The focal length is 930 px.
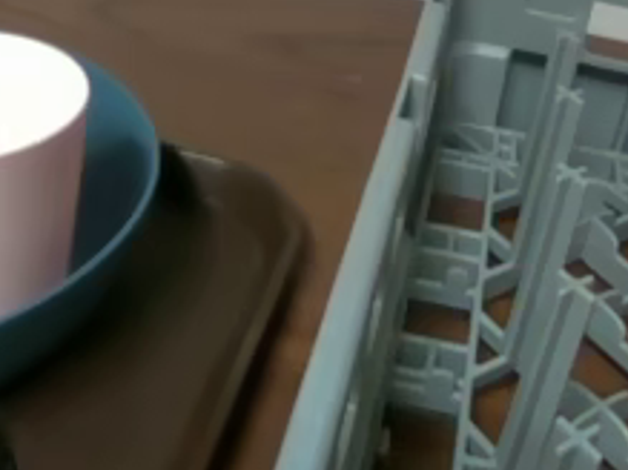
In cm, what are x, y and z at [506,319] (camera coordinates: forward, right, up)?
(34.2, 7.1, -3.1)

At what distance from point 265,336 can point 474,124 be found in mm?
134

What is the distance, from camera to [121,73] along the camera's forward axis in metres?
0.480

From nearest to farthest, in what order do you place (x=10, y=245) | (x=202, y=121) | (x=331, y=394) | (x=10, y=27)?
(x=331, y=394)
(x=10, y=245)
(x=202, y=121)
(x=10, y=27)

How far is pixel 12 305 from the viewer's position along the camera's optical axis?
30.0 cm

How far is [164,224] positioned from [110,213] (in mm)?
42

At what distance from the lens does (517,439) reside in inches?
10.80

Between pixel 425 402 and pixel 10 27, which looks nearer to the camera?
pixel 425 402

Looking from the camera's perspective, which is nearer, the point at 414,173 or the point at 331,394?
the point at 331,394

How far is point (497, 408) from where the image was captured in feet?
1.010

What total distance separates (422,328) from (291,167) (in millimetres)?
122

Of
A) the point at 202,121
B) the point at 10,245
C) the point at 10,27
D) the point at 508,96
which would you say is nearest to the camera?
the point at 10,245

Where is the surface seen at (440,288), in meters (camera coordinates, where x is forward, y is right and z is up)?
(0.346, 0.048, -0.019)

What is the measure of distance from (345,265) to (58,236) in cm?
11.4

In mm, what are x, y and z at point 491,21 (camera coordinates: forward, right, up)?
(376, 74, 89)

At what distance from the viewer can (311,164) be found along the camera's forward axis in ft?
1.413

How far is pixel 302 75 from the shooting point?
497 mm

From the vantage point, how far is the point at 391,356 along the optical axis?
12.00 inches

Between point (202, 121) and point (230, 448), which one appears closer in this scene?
point (230, 448)

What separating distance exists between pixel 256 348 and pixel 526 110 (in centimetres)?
15.8

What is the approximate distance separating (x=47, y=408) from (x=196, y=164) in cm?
13.4

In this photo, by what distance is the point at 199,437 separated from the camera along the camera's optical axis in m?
0.301

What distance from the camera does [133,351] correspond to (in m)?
0.329
